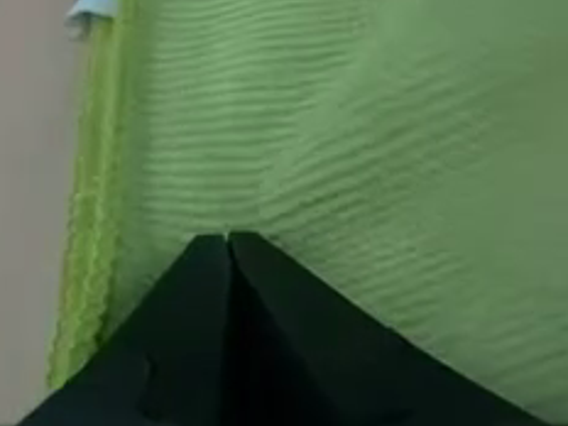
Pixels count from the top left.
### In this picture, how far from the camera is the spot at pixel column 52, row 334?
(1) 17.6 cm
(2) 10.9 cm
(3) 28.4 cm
2

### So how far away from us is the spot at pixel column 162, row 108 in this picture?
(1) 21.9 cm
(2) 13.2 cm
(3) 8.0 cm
2

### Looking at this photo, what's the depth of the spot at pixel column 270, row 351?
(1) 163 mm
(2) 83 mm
2

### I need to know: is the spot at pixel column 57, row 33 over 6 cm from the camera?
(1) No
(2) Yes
2

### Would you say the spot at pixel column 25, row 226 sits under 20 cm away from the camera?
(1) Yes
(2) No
1

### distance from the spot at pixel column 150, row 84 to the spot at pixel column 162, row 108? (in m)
0.006 m

